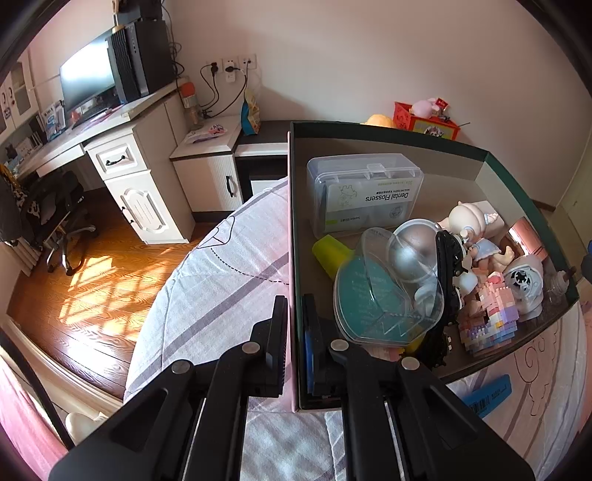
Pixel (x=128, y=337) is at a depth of 77.6 cm.
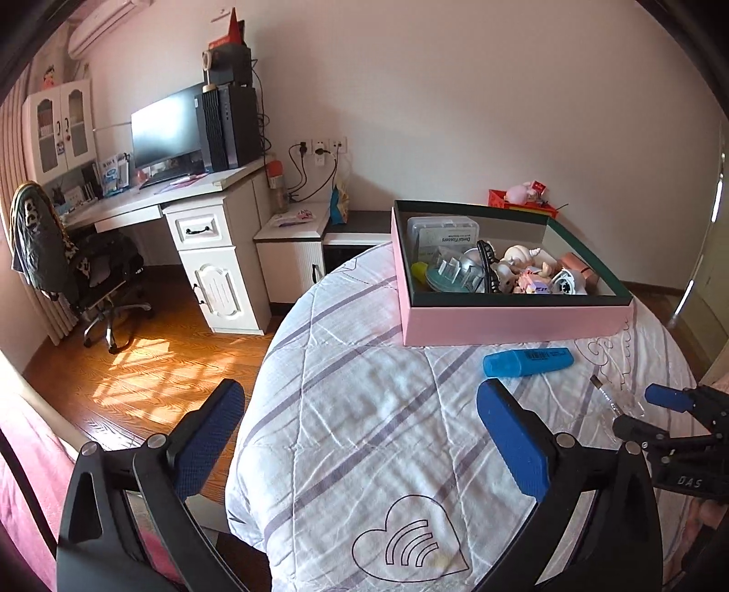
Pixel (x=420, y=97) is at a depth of 103.1 cm.
